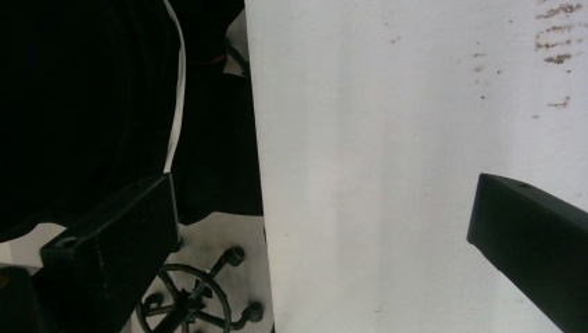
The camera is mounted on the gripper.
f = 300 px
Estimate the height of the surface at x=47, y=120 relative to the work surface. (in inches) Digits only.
1.4
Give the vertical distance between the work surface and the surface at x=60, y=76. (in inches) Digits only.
1.0
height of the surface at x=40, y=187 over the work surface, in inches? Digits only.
1.4
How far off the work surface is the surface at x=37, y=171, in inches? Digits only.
1.6
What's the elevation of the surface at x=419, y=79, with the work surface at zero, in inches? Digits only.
0.0
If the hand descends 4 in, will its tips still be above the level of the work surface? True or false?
true
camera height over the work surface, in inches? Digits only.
10.3
